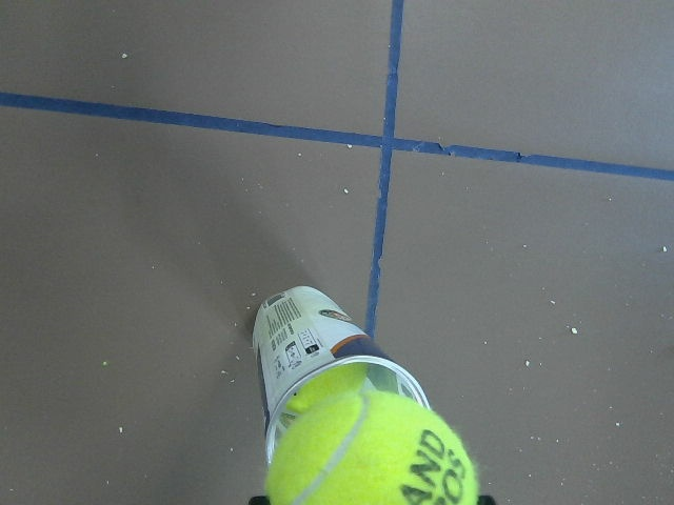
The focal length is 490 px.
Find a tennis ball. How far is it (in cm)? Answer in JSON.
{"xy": [371, 447], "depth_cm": 13.7}
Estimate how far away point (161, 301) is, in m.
0.398
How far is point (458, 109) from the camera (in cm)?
43.1
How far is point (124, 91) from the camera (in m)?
0.375
